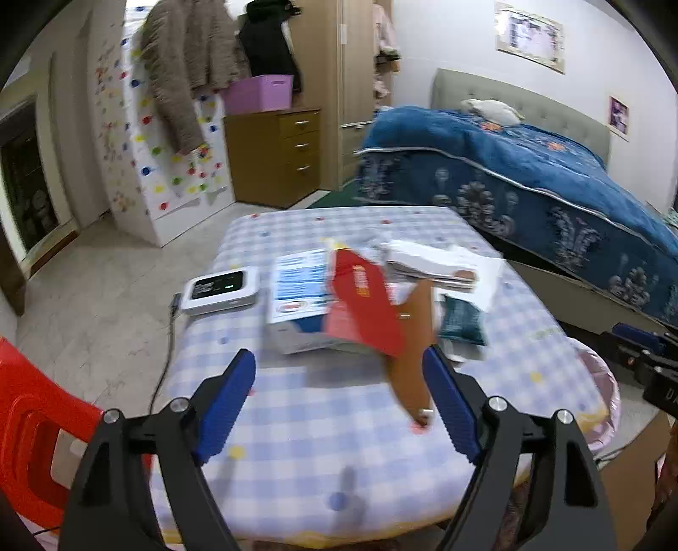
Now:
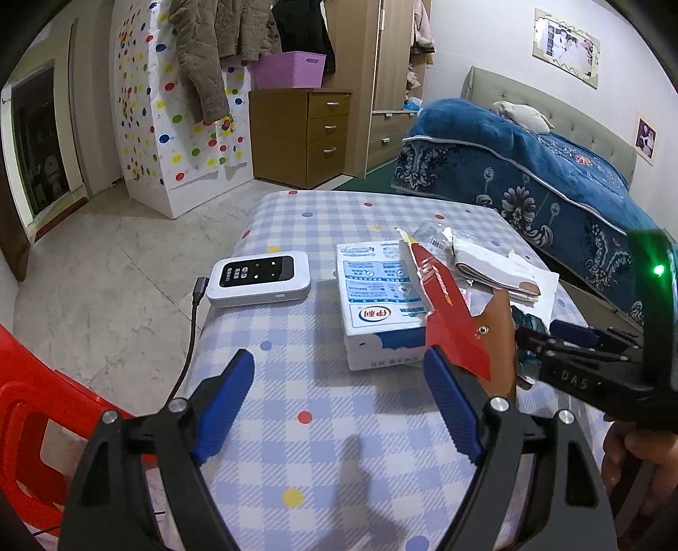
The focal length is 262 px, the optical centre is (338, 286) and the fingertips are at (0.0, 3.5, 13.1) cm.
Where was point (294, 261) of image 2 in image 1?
[247, 274]
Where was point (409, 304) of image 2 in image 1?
[324, 297]
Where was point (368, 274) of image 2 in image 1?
[296, 277]
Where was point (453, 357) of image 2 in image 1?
[355, 339]
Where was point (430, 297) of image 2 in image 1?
[337, 290]
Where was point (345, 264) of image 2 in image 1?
[279, 272]
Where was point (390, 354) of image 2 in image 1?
[308, 338]
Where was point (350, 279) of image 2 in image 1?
[280, 283]
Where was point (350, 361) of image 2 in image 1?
[280, 346]
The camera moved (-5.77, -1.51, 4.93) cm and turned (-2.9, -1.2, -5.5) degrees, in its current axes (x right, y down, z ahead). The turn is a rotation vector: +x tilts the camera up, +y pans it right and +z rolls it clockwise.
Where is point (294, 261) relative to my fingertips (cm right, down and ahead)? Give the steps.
In image 1: (247, 274)
Lens distortion: too large to triangulate
Estimated depth ≈ 24.6 cm
Right of the camera = (x - centre x) × depth / focal length = (294 - 338) × 24.6 / 262 = -4.1 cm
Down from the camera = (y - centre y) × depth / focal length = (261 - 286) × 24.6 / 262 = -2.3 cm
From the fingertips = (right, down, depth) - fingertips = (-4.1, -2.3, 24.6) - (0.0, 3.5, 13.1) = (-4.1, -5.8, 11.5) cm
Is that point where the fingertips would close? no
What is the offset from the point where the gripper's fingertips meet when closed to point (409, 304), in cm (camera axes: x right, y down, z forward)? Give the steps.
In image 1: (324, 297)
Lens distortion: small
Without the rotation = (324, 297) rotated by (2.9, 1.2, 5.5) degrees = (329, 283)
Disparity in x = 329 - 409 = -80 px
Pixels from centre = 329 - 338 = -9 px
Depth = (focal length × move right - pixels from centre × move ahead) / disparity = (262 × (-5.77) - (-9) × 4.93) / (-80) = (-1511.74 - (-44.37)) / (-80) = -1467.37 / (-80) = 18.3 cm
Right of the camera ≈ 5.2 cm
Down from the camera ≈ 1.3 cm
From the fingertips = (right, down, depth) - fingertips = (5.2, 1.3, 18.3) - (0.0, 3.5, 13.1) = (5.2, -2.2, 5.2) cm
Is that point where the fingertips would close? no
